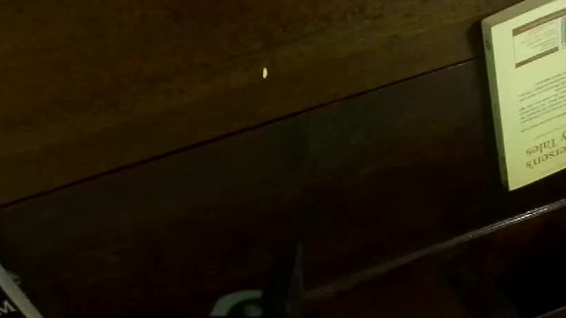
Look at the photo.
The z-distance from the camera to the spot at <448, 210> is 58.0 cm.
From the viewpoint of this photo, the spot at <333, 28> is 45.4 cm away.
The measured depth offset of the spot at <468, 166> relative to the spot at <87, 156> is 8.5 cm.
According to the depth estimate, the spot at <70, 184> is 47.9 cm from the camera.
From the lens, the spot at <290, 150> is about 50.6 cm away.
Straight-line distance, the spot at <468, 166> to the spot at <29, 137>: 42.7 cm.
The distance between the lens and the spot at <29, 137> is 45.1 cm.
